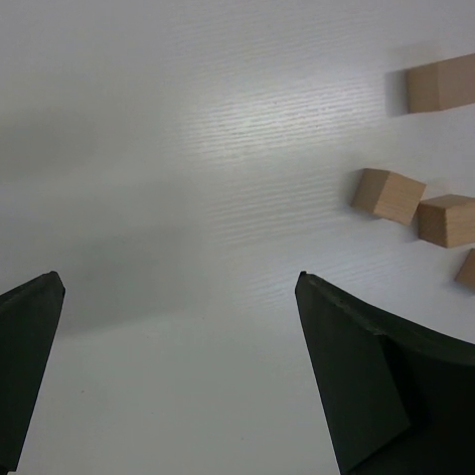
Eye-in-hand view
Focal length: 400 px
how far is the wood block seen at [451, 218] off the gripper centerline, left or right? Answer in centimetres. 18.1 centimetres to the right
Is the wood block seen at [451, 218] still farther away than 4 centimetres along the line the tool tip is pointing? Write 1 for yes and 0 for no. 1
